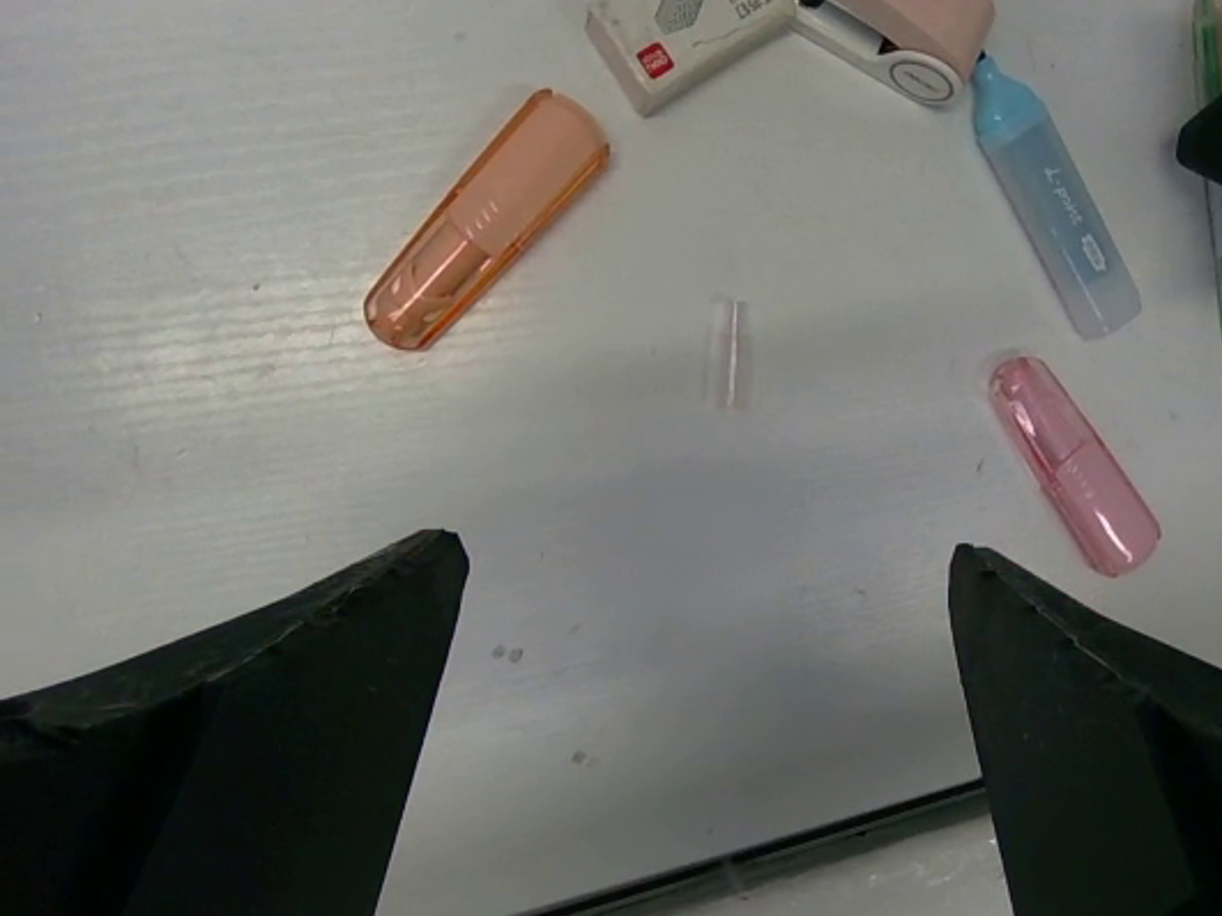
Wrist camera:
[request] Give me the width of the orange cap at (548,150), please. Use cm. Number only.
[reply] 2.4
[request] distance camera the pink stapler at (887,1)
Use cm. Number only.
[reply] 24.6
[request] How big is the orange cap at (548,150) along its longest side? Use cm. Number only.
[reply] 8.5
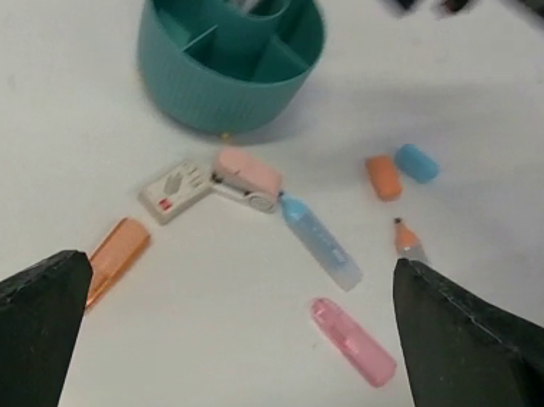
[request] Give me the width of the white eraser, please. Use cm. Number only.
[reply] 3.5
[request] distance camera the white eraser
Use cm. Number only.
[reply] 45.5
